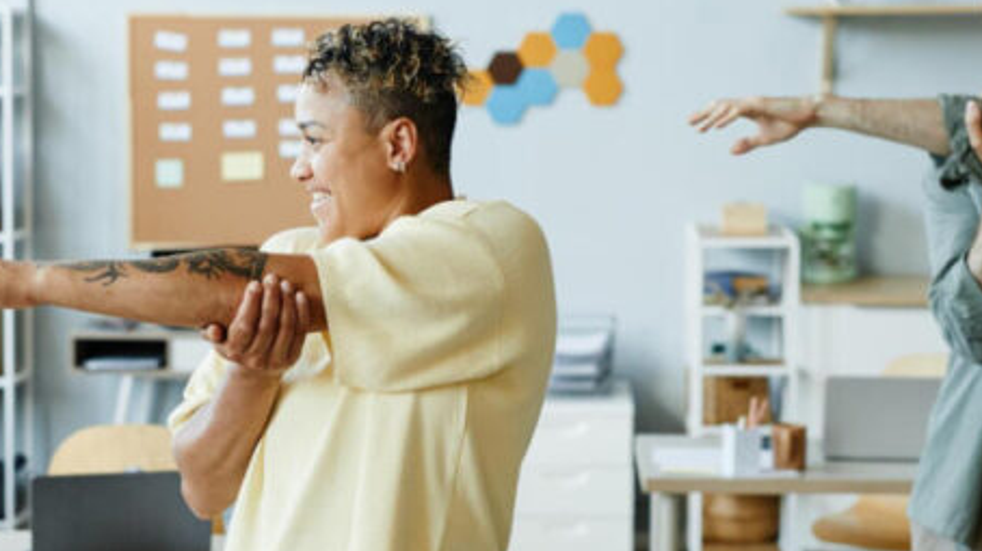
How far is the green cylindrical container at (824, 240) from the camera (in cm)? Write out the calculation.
Endpoints: (827, 183), (829, 285)
Physical size ~ 32.9 cm
Apparent size = sqrt((829 - 827)**2 + (285 - 183)**2) = 102 px
Focal length ~ 1820 px
Distance from the camera = focal length * physical size / apparent size = 1820 * 32.9 / 102 = 587.0 cm
